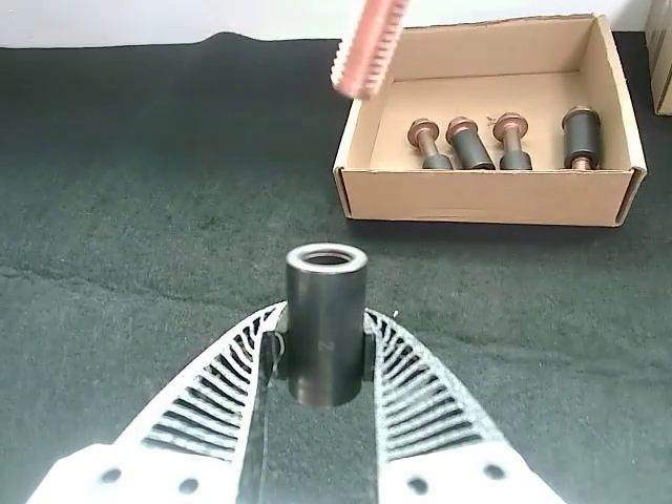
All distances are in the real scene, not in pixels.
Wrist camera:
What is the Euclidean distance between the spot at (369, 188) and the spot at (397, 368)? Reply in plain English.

Between the spot at (369, 188) and the spot at (397, 368), the distance is 16.5 centimetres.

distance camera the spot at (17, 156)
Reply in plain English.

The z-distance from the camera to the spot at (17, 156) is 41.5 centimetres.

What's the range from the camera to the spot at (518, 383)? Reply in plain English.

Seen from the camera, the spot at (518, 383) lies at a depth of 21.1 centimetres.

